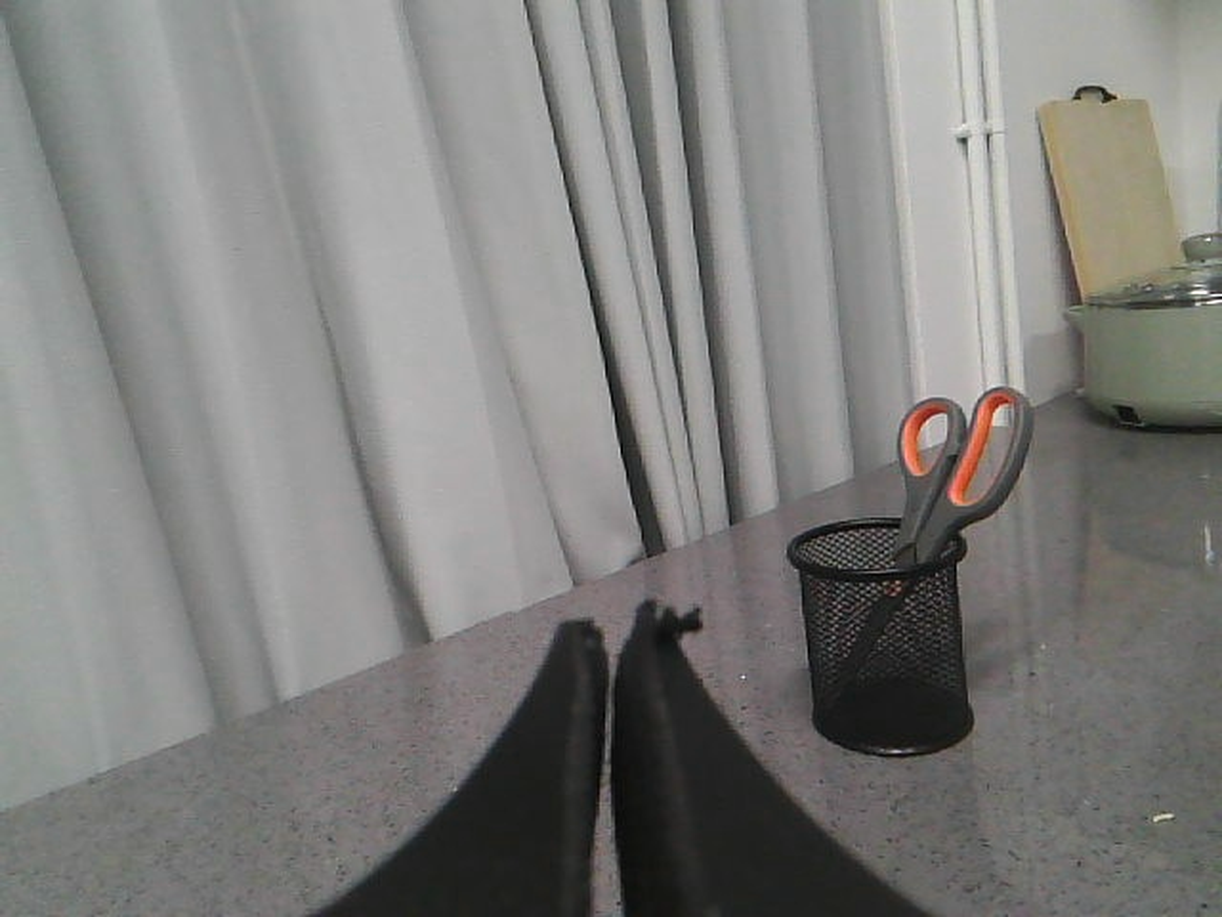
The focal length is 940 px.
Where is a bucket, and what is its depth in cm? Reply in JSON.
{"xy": [883, 640], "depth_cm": 46.7}
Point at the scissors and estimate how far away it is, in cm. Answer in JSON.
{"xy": [959, 469], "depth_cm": 48.6}
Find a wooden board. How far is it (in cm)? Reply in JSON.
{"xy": [1108, 182], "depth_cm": 111.6}
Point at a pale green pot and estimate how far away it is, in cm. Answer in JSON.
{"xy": [1156, 352], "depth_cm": 96.9}
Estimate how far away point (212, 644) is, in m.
0.62
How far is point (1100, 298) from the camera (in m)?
1.06
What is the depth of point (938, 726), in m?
0.47
